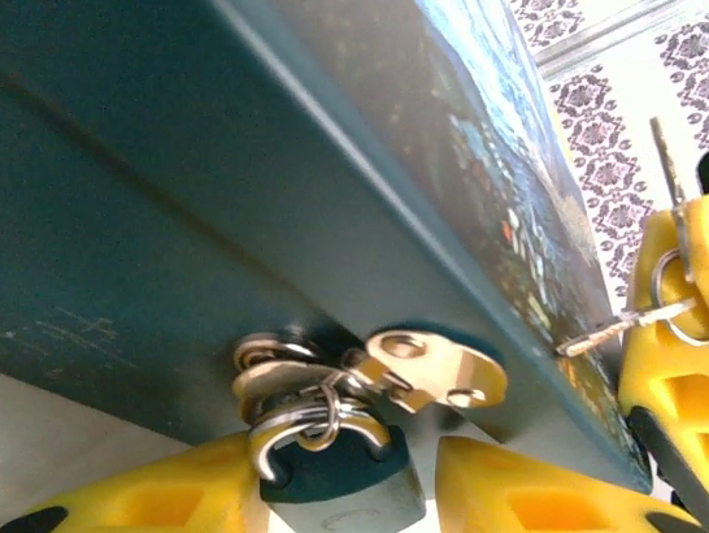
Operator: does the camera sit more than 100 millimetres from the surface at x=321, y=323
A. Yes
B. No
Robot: B. No
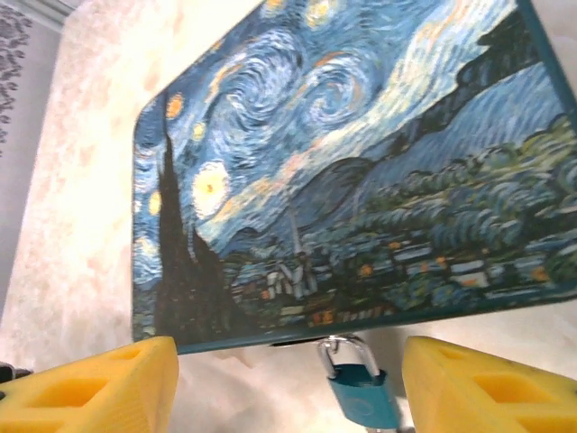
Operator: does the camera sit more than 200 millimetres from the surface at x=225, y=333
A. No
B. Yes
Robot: A. No
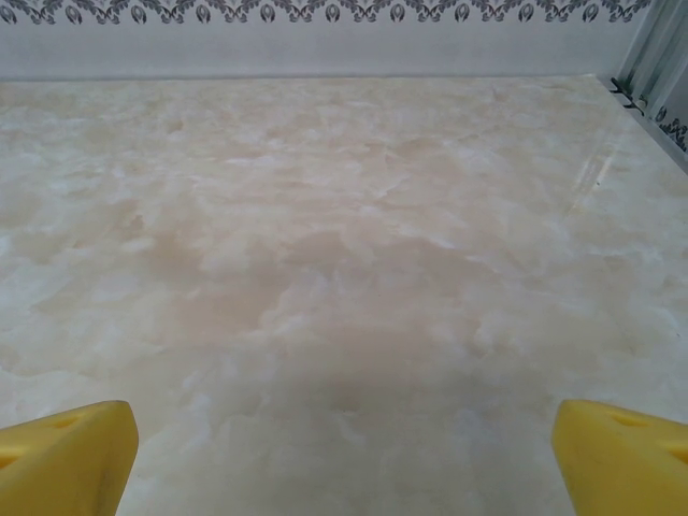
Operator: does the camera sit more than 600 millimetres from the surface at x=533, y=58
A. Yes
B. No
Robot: B. No
